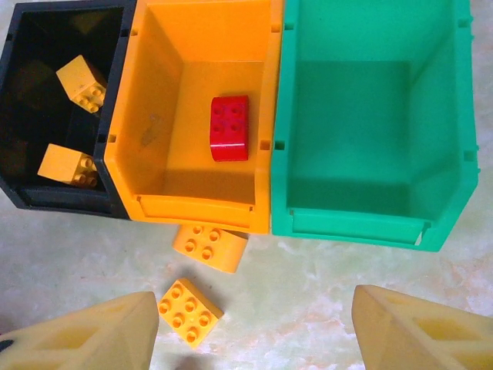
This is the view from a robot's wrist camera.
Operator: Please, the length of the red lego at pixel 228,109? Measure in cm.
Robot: Looks like 5.9 cm.
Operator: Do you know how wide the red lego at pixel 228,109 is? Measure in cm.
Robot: I'd put it at 3.3 cm.
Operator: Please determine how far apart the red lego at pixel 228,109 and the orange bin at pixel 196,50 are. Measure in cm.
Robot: The distance is about 7.2 cm.
